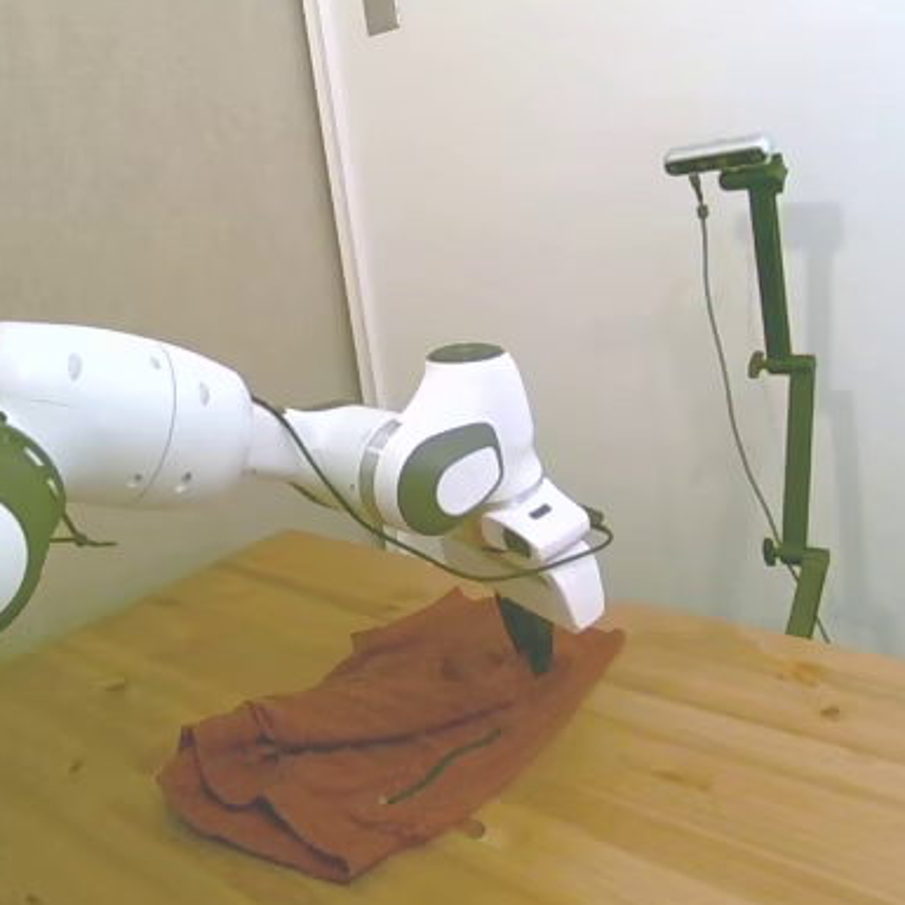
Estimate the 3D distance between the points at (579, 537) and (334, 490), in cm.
21.3
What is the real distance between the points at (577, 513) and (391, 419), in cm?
18.3
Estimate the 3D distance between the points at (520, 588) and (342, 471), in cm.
21.3
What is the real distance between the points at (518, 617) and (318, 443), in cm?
28.0
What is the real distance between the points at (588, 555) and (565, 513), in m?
0.042
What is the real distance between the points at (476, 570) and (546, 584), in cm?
11.3
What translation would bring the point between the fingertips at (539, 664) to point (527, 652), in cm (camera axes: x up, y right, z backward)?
1.2, -1.2, 0.0
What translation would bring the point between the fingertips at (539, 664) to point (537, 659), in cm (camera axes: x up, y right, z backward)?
1.1, -0.5, 2.5
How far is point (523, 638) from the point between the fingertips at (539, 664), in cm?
3.4
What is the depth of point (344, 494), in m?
0.772
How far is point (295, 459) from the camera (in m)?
0.771
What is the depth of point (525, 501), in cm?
80.7
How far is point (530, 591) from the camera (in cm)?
84.0
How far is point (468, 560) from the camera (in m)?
0.916
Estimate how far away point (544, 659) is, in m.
0.900
